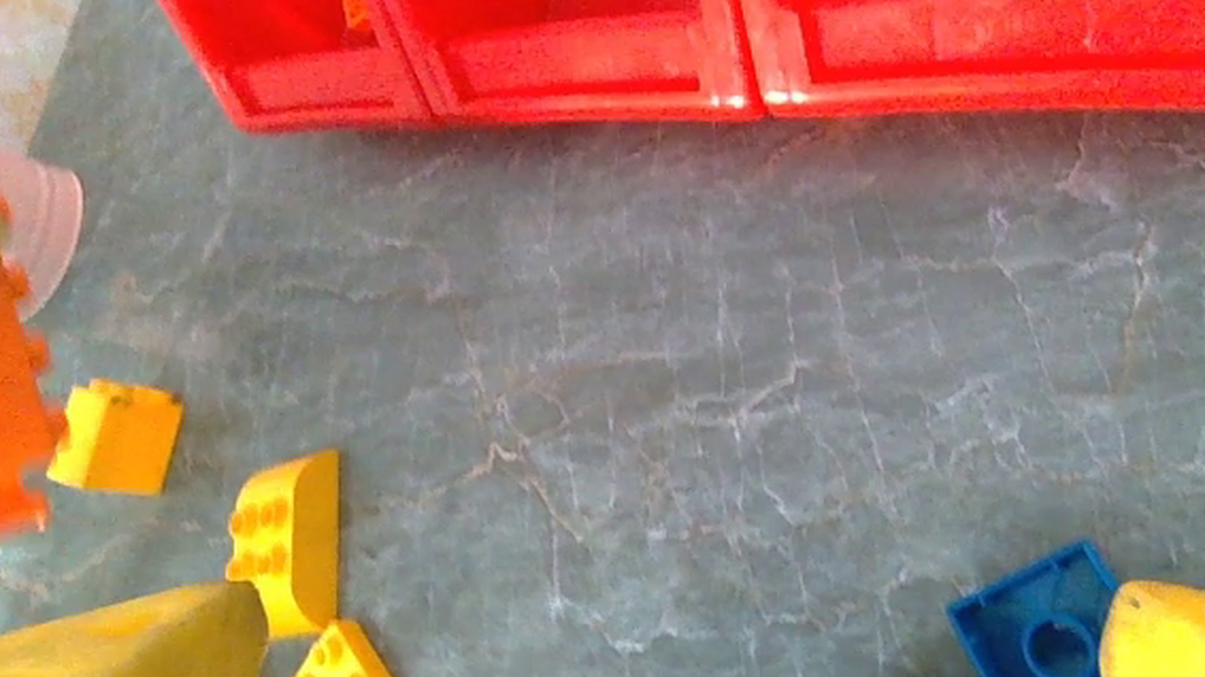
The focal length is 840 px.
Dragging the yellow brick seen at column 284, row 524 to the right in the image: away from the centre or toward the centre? toward the centre
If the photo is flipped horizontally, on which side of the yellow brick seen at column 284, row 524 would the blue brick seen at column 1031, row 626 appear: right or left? left
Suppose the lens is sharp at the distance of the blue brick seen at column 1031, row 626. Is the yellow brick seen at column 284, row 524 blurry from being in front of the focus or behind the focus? behind the focus
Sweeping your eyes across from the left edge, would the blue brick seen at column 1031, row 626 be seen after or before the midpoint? after
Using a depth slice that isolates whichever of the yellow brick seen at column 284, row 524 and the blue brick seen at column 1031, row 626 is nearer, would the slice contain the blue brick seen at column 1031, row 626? yes
